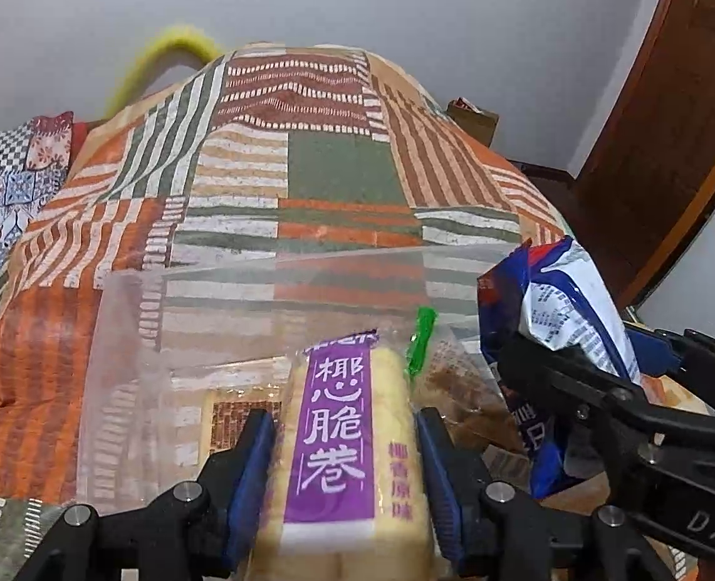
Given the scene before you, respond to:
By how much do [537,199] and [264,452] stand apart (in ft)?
1.500

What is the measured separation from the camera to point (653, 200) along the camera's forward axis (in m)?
1.492

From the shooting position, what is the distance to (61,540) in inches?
1.83

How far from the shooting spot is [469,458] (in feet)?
0.284

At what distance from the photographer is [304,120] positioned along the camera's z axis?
0.385m

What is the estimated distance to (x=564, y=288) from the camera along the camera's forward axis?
122 mm

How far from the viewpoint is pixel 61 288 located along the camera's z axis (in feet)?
0.694

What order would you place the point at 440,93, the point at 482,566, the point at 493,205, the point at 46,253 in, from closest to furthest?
1. the point at 482,566
2. the point at 46,253
3. the point at 493,205
4. the point at 440,93

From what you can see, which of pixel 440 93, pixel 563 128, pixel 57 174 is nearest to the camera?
pixel 57 174

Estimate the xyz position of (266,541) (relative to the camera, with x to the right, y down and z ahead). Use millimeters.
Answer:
(-21, 58, 73)

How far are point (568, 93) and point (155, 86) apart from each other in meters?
1.917

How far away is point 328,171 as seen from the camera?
35.2cm

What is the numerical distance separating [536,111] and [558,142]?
31.4 cm

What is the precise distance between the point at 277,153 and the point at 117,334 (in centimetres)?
25.0

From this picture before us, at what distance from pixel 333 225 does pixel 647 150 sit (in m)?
2.043

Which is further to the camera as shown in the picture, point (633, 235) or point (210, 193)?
point (633, 235)

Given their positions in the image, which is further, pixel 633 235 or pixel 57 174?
pixel 633 235

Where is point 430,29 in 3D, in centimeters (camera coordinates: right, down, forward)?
(28.8, -103.1, 124.2)

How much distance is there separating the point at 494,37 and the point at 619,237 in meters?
1.206

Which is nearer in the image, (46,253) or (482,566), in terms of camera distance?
(482,566)

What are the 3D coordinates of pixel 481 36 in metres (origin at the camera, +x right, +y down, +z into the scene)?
(0.523, -1.080, 1.305)

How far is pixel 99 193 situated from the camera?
30.1 centimetres

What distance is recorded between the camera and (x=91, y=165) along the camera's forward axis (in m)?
0.347
